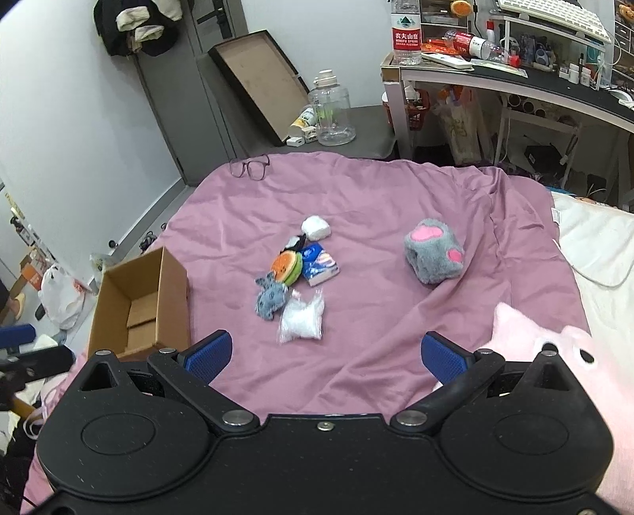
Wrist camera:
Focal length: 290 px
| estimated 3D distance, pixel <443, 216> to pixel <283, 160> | 430 millimeters |
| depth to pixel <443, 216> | 509 millimeters |
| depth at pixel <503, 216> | 485 millimeters |
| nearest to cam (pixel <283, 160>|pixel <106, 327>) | pixel <106, 327> |
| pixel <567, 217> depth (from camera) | 459 millimeters |
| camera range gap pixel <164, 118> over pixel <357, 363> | 1065 millimeters |
